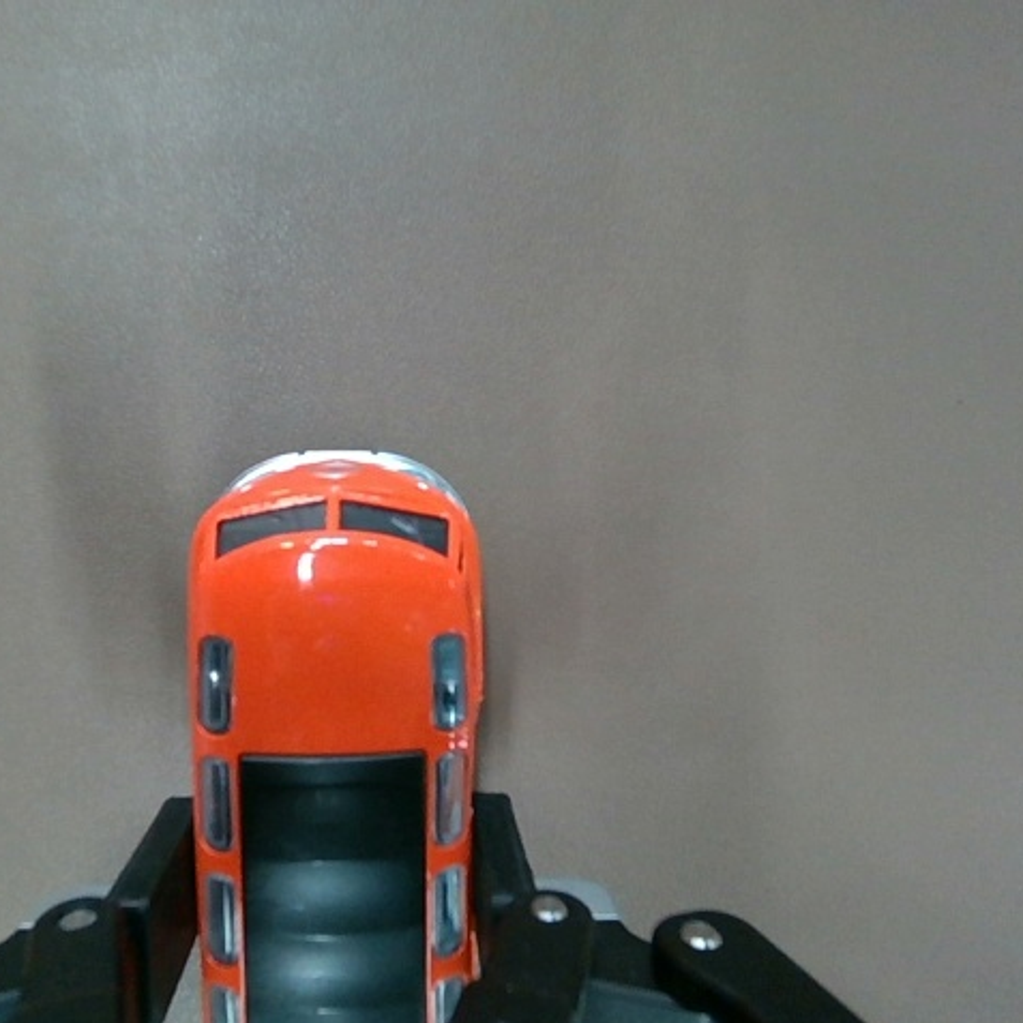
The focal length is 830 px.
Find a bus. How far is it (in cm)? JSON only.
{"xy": [333, 562], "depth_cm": 12.1}
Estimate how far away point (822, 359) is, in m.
0.172
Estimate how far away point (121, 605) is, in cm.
16.9
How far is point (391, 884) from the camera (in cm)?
12.3
